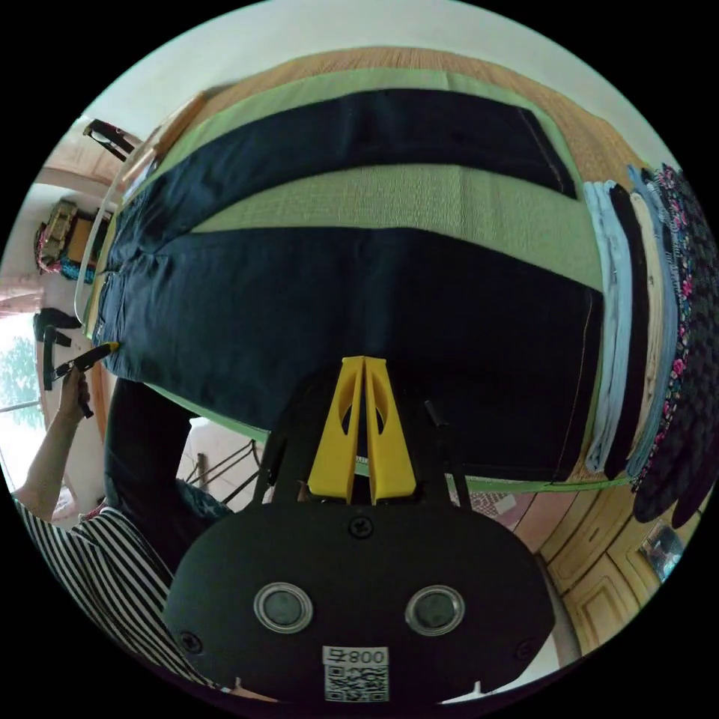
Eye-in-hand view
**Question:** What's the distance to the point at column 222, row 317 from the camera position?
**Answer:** 0.21m

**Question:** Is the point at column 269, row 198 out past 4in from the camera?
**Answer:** Yes

